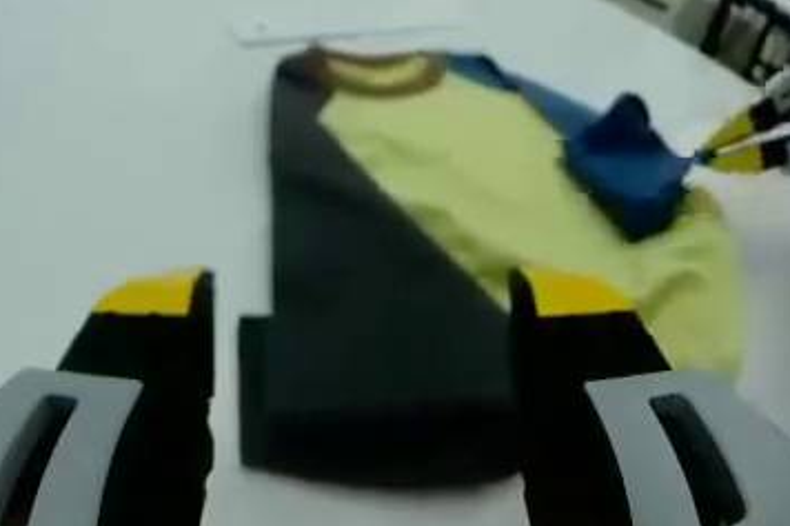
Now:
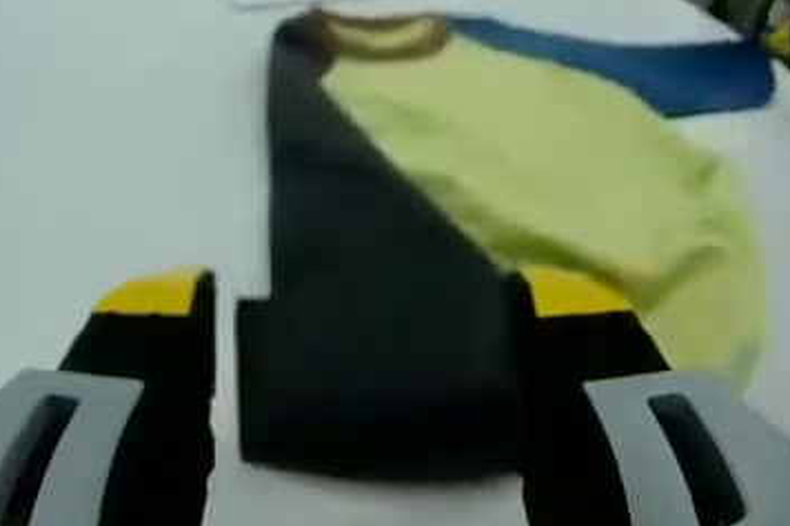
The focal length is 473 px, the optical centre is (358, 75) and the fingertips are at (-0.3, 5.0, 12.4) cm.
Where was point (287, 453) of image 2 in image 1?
[285, 458]
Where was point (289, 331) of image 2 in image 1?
[290, 348]
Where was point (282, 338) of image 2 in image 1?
[283, 355]
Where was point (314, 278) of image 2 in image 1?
[314, 300]
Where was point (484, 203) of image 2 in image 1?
[475, 232]
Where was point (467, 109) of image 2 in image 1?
[459, 145]
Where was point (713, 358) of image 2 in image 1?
[703, 367]
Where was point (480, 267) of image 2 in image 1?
[470, 292]
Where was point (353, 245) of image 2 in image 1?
[350, 269]
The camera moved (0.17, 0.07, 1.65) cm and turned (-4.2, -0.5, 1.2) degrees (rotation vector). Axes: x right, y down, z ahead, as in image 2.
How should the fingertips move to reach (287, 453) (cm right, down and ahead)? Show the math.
In image 1: (285, 458)
Lens distortion: too large to triangulate
Depth ≈ 12.7 cm
Right of the camera ≈ -2.6 cm
Down from the camera ≈ 13.5 cm
Offset = (right, down, depth) − fingertips = (-2.6, 13.5, 12.7) − (-0.3, 5.0, 12.4) = (-2.3, 8.5, 0.3) cm
Between the fingers? no
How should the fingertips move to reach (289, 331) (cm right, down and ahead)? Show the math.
In image 1: (290, 348)
Lens distortion: too large to triangulate
Depth ≈ 16.3 cm
Right of the camera ≈ -2.7 cm
Down from the camera ≈ 10.0 cm
Offset = (right, down, depth) − fingertips = (-2.7, 10.0, 16.3) − (-0.3, 5.0, 12.4) = (-2.4, 5.0, 3.9) cm
Between the fingers? no
